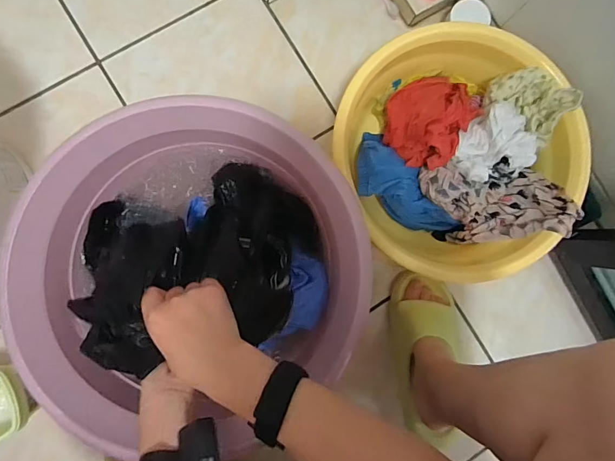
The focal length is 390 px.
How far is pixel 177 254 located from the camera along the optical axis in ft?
1.52

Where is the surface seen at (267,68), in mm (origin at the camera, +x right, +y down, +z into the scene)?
(-72, -296, 694)

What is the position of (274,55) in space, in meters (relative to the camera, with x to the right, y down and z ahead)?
(-0.059, -0.320, 0.693)

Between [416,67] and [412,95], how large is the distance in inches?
2.85

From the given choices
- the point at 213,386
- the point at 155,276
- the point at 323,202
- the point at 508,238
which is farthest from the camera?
the point at 508,238

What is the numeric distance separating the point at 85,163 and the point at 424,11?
24.17 inches

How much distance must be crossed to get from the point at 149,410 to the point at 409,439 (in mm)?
272

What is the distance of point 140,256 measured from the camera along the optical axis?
43.7cm

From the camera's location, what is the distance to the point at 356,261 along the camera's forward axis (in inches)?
20.34

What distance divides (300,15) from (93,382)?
0.67 metres

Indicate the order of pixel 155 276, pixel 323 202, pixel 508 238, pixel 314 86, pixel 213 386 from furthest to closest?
pixel 314 86, pixel 508 238, pixel 323 202, pixel 155 276, pixel 213 386

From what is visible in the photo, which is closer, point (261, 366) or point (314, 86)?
point (261, 366)

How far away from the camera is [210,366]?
355 mm

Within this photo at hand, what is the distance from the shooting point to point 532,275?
2.383ft

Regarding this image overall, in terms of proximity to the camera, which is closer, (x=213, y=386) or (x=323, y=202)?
(x=213, y=386)

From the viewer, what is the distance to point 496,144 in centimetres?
56.5

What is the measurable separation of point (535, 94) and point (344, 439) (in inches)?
21.88

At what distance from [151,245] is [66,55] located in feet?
1.54

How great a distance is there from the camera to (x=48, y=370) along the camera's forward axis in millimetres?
512

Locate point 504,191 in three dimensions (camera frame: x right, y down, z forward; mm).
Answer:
(311, -63, 611)

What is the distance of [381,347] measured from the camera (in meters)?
0.69

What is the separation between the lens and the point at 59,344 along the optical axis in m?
0.53
